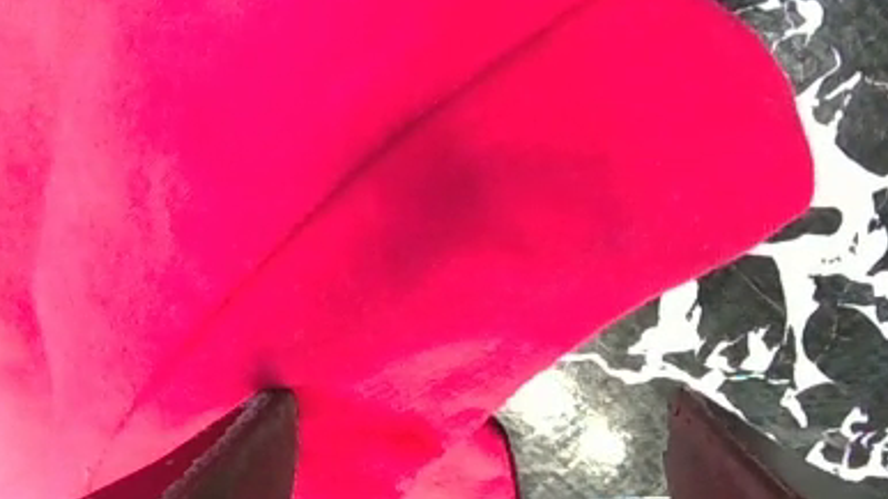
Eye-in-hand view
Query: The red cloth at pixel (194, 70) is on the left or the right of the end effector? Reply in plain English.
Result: Compared with the jaws, the red cloth is off to the left.
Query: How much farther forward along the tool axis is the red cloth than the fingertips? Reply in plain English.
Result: Depth-wise, along the approach, the red cloth lies in front of the fingers by 3.2 cm.
